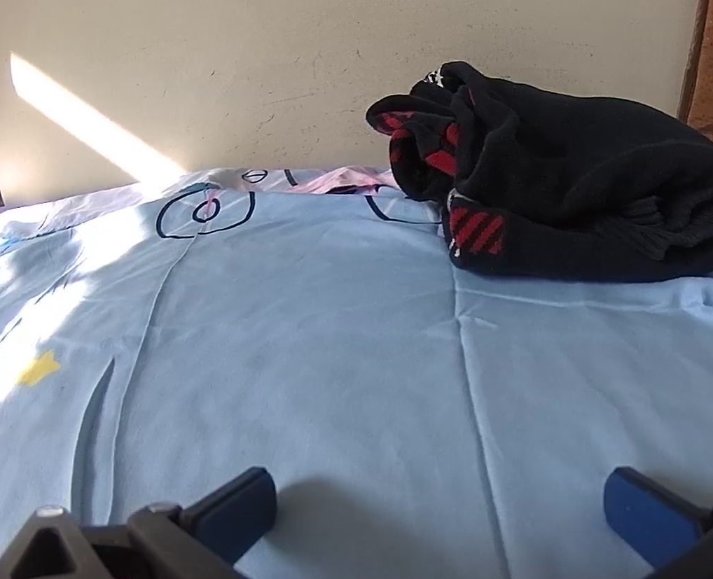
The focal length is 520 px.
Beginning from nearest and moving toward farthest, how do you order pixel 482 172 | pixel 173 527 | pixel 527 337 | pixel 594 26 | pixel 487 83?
pixel 173 527
pixel 527 337
pixel 482 172
pixel 487 83
pixel 594 26

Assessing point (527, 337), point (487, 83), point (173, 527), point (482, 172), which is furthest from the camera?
point (487, 83)

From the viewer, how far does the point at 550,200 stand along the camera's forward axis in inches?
9.38

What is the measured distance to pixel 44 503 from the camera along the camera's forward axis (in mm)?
149

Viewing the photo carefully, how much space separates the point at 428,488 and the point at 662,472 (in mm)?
75

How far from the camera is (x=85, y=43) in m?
0.40

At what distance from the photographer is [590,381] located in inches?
6.90

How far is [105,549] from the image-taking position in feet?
0.27

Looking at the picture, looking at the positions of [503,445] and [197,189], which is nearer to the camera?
[503,445]

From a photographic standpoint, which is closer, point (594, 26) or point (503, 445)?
point (503, 445)

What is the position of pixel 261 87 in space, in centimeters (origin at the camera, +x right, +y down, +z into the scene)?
(-8.6, -17.5, 42.5)

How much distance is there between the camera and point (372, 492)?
0.479 ft

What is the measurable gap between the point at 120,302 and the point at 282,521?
180 mm

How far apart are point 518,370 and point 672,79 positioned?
0.37 meters

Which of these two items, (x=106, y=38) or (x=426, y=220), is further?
(x=106, y=38)

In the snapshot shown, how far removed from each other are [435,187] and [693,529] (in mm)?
251

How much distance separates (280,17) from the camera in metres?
0.39

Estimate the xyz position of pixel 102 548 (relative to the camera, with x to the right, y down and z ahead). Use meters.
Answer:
(-0.051, 0.046, 0.082)

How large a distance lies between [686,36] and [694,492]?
0.42 m

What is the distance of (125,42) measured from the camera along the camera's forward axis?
1.321 feet

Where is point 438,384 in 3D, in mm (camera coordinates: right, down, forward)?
(29, 34, 184)

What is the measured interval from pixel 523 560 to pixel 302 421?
0.290 ft

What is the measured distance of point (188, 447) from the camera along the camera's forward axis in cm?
16.9
